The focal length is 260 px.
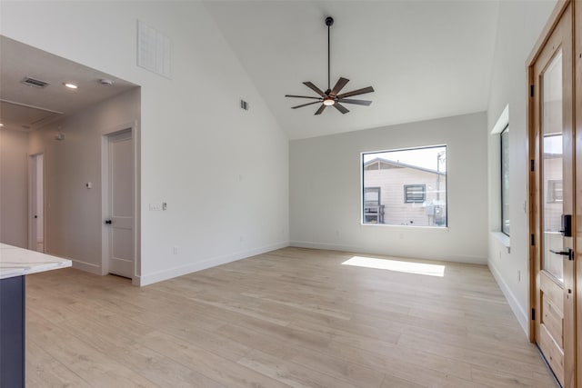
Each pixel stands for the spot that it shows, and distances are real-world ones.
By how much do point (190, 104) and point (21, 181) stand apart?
516 centimetres

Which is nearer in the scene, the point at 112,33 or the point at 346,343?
the point at 346,343

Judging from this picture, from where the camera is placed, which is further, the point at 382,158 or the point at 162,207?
the point at 382,158

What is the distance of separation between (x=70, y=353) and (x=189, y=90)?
4.04 meters

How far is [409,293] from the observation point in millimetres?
3645

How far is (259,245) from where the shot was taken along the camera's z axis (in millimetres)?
6383

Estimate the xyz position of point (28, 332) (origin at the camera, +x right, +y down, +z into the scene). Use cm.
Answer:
(-255, 134, 257)

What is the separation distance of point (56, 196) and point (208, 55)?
4.22m

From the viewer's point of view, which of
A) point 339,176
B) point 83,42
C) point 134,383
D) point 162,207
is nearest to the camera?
point 134,383

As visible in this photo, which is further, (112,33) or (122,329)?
(112,33)

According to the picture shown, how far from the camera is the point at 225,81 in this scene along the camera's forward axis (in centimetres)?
546

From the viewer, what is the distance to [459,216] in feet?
17.8

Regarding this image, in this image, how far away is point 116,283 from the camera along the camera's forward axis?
13.3 feet

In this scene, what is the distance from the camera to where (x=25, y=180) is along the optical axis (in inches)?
252

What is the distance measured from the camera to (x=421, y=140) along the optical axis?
5.81 meters

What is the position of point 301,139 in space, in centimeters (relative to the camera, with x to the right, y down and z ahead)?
(29, -152, 736)

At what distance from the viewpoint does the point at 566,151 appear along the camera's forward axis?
5.59 feet

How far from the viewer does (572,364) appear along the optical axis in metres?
1.61

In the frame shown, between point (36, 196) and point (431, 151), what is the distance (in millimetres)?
9262

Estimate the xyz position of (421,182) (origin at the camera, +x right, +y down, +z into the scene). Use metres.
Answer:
(2.93, -0.27, 5.94)

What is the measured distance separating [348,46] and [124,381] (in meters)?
5.34

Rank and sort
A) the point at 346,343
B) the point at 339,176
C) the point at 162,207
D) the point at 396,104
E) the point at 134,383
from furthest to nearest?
1. the point at 339,176
2. the point at 396,104
3. the point at 162,207
4. the point at 346,343
5. the point at 134,383

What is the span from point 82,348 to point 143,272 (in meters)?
1.72
